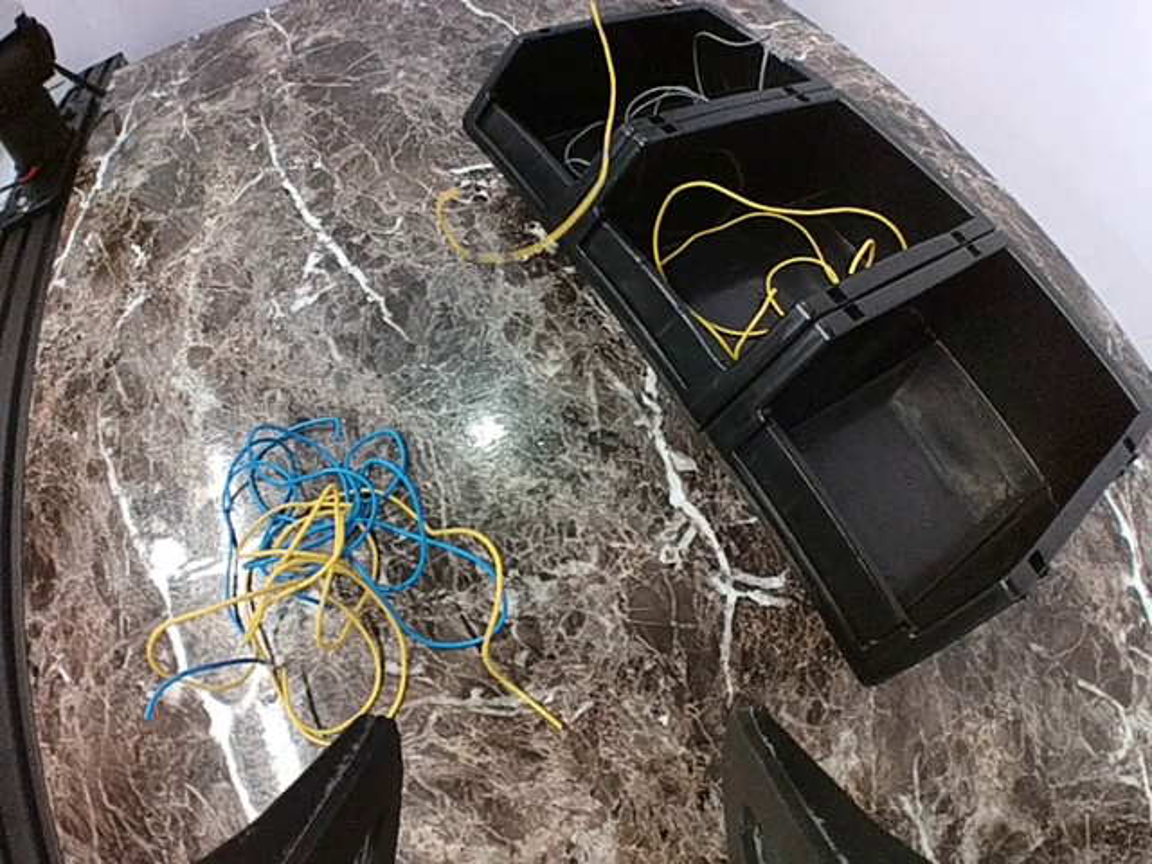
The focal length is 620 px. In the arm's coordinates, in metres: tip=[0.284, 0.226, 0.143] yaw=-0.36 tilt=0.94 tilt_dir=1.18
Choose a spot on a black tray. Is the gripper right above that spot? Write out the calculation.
Black tray: at (810, 549)
Where the gripper would land: (549, 742)
Error right in the picture ≈ 0.095 m
Error up in the picture ≈ 0.063 m
Picture right, in the arm's axes = (cos(yaw), sin(yaw)) = (cos(-0.36), sin(-0.36)) = (0.936, -0.352)
Picture up, in the arm's axes = (-sin(yaw), cos(yaw)) = (0.352, 0.936)
Move = error right × picture right + error up × picture up = 0.095 × (0.936, -0.352) + 0.063 × (0.352, 0.936) = (0.111, 0.026) m
Goal = tip + move = (0.284, 0.226) + (0.111, 0.026) = (0.395, 0.252) m
Length of the move = √(0.111² + 0.026²) = 0.114 m
Lined up (within 0.02 m)? 0.114 ≥ 0.02, so no
